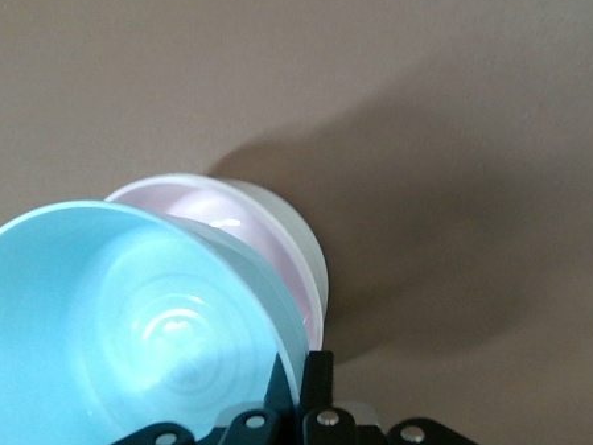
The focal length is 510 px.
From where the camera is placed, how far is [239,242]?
163 mm

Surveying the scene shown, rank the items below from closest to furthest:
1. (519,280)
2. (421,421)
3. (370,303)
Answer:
(421,421) → (519,280) → (370,303)

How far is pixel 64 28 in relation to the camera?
0.840 ft

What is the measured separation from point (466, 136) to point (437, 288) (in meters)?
0.07

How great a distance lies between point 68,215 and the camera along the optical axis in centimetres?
14.7

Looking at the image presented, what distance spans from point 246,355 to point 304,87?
0.12 meters

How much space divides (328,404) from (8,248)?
9.9 centimetres

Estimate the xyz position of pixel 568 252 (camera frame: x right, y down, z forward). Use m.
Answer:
(0.111, 0.013, 0.200)

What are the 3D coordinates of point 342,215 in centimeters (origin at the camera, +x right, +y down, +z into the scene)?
(2.1, -0.3, 23.1)

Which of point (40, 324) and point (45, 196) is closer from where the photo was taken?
point (40, 324)

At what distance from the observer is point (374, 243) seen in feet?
0.75

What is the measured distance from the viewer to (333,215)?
233mm

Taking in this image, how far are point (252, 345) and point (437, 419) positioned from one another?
0.332 ft

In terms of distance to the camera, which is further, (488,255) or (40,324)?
(488,255)

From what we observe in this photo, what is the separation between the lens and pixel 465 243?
215mm

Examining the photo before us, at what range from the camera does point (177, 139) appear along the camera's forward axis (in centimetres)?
25.2

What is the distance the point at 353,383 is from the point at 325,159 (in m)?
0.11

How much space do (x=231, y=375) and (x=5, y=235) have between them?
90 millimetres

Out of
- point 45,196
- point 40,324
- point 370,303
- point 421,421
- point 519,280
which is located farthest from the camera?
point 45,196

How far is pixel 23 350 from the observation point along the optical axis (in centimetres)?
17.1

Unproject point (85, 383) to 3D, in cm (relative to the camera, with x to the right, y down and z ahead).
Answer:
(-7.3, 5.6, 18.7)

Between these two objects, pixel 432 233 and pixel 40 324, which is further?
pixel 432 233

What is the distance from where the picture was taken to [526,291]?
210 mm
